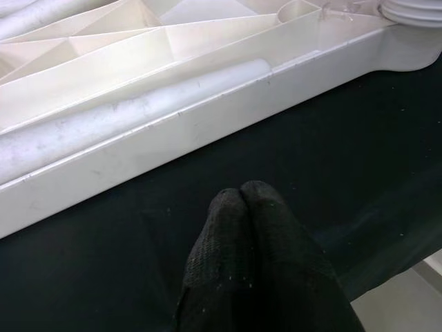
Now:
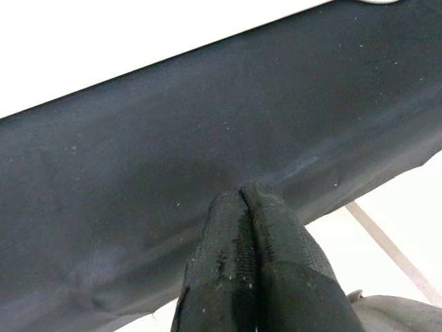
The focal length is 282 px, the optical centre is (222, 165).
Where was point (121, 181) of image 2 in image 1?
hidden
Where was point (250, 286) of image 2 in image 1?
on the gripper
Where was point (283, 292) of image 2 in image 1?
on the gripper
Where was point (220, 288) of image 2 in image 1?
on the gripper
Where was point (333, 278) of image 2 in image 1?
on the gripper
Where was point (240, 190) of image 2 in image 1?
on the gripper
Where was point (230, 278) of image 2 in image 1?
on the gripper
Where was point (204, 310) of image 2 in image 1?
on the gripper
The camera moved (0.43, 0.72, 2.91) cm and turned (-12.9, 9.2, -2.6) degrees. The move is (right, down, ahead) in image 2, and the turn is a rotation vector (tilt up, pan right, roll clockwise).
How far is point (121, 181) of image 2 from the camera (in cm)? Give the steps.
Same point in image 1: hidden, so can't triangulate
Estimated depth ≈ 13.6 cm
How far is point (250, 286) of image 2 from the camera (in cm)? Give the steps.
Same point in image 1: it moves with the camera, so can't triangulate
Estimated depth ≈ 5.6 cm
